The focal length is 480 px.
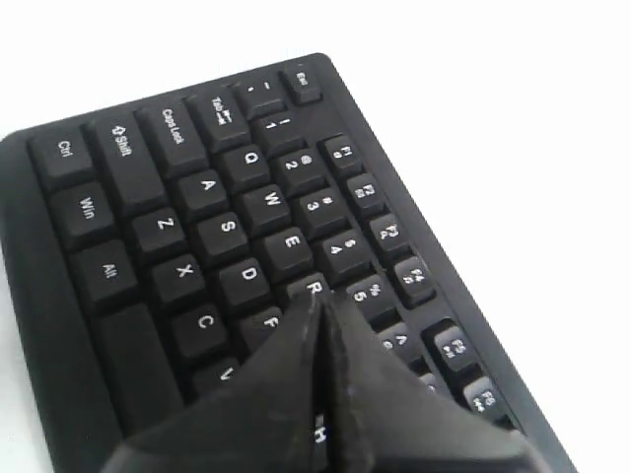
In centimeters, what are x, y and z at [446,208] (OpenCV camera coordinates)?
(6.0, -0.4, 22.2)

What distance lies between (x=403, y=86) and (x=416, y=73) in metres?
0.012

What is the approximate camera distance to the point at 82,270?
0.516 feet

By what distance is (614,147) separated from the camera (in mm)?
260

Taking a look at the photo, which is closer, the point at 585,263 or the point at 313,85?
the point at 313,85

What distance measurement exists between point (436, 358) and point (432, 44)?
17.1cm

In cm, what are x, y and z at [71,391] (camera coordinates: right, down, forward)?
(-7.3, 5.2, 14.6)

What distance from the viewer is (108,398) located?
0.147 metres

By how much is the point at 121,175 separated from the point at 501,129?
182mm

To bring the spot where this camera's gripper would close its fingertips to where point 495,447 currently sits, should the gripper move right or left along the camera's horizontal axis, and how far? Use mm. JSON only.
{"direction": "right", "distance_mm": 18}

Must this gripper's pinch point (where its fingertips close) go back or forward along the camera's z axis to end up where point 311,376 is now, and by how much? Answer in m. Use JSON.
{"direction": "back", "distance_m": 0.042}

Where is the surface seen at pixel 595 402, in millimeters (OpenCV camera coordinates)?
(114, 75, 200)

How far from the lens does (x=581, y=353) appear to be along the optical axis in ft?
0.680

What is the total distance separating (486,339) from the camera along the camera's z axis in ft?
0.573

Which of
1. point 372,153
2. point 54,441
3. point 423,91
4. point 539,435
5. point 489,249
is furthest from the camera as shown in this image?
point 423,91

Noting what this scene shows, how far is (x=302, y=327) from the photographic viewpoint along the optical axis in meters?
0.095

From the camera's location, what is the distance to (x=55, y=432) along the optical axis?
0.469 feet

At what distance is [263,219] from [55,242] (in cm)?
6.9

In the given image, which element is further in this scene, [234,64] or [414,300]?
[234,64]

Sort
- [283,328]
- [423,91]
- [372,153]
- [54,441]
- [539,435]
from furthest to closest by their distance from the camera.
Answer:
[423,91] → [372,153] → [539,435] → [54,441] → [283,328]

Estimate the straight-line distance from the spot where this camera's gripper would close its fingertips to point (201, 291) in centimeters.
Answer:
5.7

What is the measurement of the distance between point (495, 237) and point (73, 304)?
0.172 meters

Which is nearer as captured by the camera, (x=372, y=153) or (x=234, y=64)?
(x=372, y=153)

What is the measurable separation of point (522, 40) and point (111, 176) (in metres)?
0.233

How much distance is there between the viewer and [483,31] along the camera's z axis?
0.275 metres

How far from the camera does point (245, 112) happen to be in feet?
0.635

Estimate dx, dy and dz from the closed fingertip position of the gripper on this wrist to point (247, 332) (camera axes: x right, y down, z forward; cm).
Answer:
(-2.3, 0.4, 3.8)
